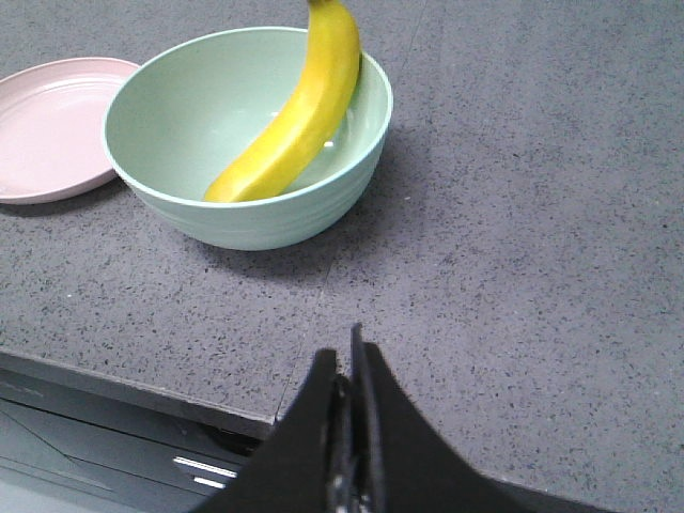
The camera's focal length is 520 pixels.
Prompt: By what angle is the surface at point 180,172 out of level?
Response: around 55°

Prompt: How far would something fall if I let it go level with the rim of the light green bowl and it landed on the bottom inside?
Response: around 9 centimeters

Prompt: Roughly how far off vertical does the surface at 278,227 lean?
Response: around 14°

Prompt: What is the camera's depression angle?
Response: around 52°

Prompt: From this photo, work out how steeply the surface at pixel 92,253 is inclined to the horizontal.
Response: around 0°

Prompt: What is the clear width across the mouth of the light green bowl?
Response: around 19 centimeters

